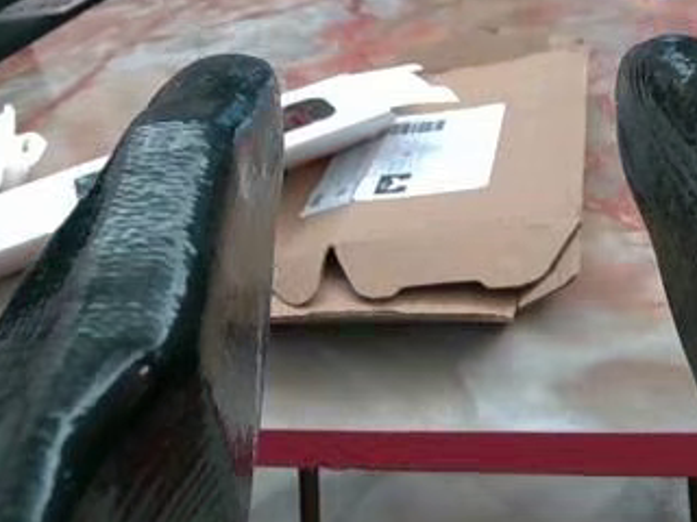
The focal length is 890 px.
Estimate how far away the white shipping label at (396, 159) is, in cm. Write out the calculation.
Real span ≈ 9.0 cm
Edges: (327, 171), (497, 144)
Apparent span = √((497 - 327)² + (171 - 144)²) = 172 px
Distance = focal length · real span / apparent span = 890 · 9.0 / 172 = 46.6 cm
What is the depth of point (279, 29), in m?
0.784
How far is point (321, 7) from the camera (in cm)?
83.2
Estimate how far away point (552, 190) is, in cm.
39.6
